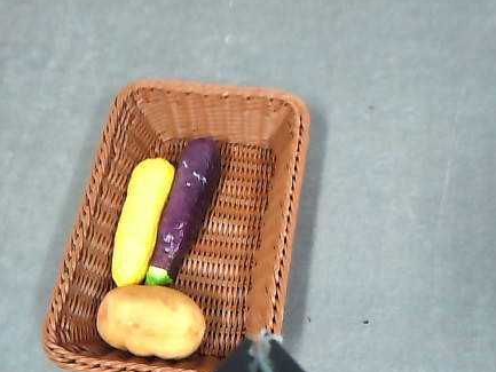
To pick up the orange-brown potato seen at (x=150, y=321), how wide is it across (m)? 0.059
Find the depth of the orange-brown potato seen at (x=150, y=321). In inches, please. 16.6
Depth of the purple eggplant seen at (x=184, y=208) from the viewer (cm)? 48.1
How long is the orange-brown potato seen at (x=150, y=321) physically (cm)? 9.2
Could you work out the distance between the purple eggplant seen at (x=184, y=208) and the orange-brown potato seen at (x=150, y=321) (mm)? 115
